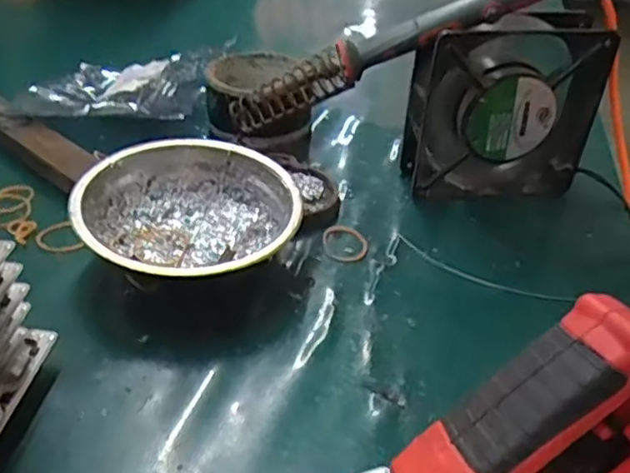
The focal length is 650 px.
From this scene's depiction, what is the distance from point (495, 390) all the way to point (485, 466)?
22mm

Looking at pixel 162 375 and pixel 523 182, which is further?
pixel 523 182

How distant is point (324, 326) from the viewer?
0.348m

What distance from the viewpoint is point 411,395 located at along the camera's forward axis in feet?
1.033

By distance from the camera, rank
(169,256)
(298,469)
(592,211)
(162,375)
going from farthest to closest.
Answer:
(592,211) > (169,256) > (162,375) > (298,469)

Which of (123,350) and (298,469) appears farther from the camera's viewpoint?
(123,350)

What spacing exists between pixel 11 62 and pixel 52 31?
89 millimetres

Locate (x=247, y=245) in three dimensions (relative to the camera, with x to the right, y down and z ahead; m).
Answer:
(-0.040, 0.005, 0.379)

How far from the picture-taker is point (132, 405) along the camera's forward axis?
30.1cm

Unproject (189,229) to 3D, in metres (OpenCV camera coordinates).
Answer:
(-0.077, -0.004, 0.395)

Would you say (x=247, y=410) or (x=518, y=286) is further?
(x=518, y=286)

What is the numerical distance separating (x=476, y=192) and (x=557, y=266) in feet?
0.275

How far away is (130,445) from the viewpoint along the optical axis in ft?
0.938

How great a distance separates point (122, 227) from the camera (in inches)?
15.40

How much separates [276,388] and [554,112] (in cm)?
26.1

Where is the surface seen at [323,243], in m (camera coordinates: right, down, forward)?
(0.006, 0.004, 0.408)

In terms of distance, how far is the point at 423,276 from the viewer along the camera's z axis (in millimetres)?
386

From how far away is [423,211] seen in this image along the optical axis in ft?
1.441

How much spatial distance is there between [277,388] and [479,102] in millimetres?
226

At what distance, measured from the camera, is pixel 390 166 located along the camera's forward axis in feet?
1.589

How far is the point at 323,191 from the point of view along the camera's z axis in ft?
1.482

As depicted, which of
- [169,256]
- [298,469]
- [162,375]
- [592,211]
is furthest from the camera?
[592,211]

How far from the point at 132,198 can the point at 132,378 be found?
0.135 meters
